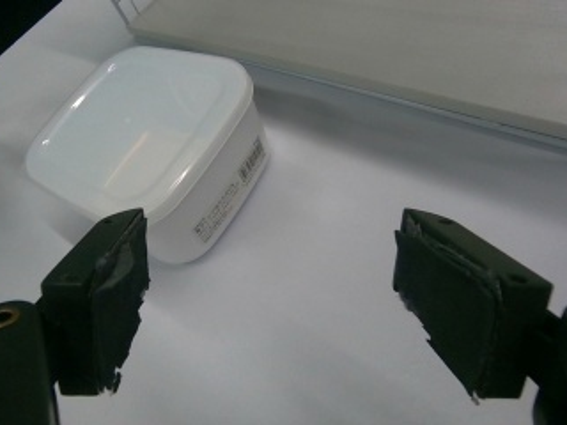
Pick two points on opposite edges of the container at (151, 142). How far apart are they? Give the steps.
Actual span ≈ 12.8 cm
Edge pixels: (82, 86), (247, 194)
Span in the image = √((247 − 82)² + (194 − 86)²) = 197 px
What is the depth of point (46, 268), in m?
0.269
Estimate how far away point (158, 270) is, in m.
0.236
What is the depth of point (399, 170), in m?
0.216
